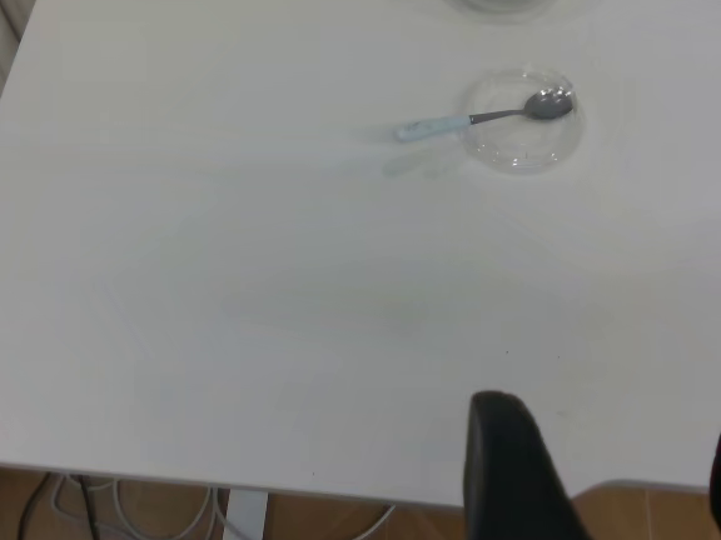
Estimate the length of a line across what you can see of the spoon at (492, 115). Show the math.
Actual size ≈ 12.9 cm
Opposite edges: (396, 135), (572, 99)
Apparent size = √((572 − 396)² + (135 − 99)²) = 180 px
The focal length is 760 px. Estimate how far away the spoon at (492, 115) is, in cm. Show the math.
Distance from the camera = focal length × actual size ÷ apparent size = 760 × 12.9 ÷ 180 = 54.5 cm
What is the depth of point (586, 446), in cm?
45.6
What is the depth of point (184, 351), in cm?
48.9
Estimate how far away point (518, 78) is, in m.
0.574
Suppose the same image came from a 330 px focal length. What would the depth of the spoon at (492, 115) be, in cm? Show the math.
Distance from the camera = focal length × actual size ÷ apparent size = 330 × 12.9 ÷ 180 = 23.6 cm
